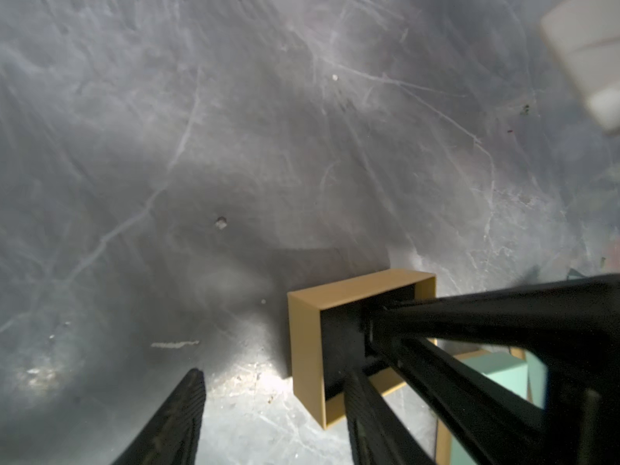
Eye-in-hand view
The box near (x=305, y=346) is how far from the camera? No need to be exact. 12 cm
please estimate depth for the surface at (x=150, y=35)
No need to be exact. 10 cm
Out of the surface at (x=221, y=236) and the surface at (x=563, y=91), which is closer in? the surface at (x=221, y=236)
What depth does the camera see the surface at (x=105, y=186) at? No need to be exact. 9 cm
Please report the distance between the lens and the surface at (x=16, y=267). No need to be exact. 8 cm
What is the depth value of the surface at (x=461, y=244)? No need to be exact. 20 cm
In this image, is the surface at (x=255, y=117) over 20 cm away from the camera? no
What's the as-the-crow-flies distance from the surface at (x=105, y=186) to the box near (x=305, y=346)? No need to be exact. 10 cm
